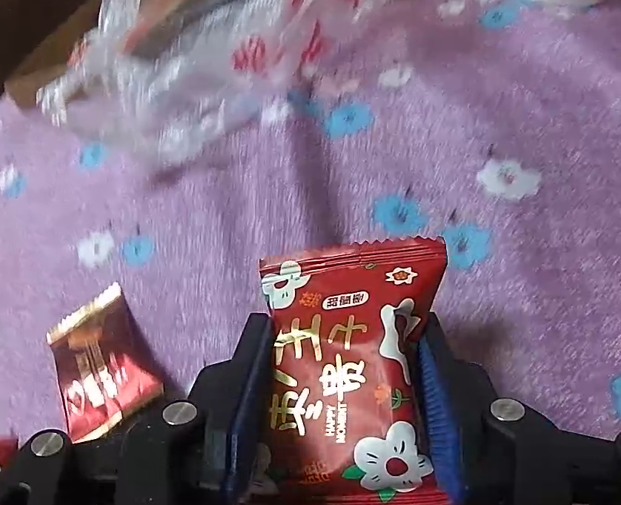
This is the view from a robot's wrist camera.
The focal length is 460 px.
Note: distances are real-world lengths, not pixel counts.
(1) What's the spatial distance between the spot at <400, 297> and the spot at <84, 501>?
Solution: 8.4 cm
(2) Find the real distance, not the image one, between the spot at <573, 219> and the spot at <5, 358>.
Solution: 27.6 cm
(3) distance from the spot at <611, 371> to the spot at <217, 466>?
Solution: 12.4 cm
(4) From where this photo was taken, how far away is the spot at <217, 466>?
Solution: 7.3 cm
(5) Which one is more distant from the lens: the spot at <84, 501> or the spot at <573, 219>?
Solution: the spot at <573, 219>
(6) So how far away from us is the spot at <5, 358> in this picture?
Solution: 19.7 cm
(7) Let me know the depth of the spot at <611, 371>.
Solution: 12.3 cm
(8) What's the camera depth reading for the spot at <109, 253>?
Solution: 22.1 cm
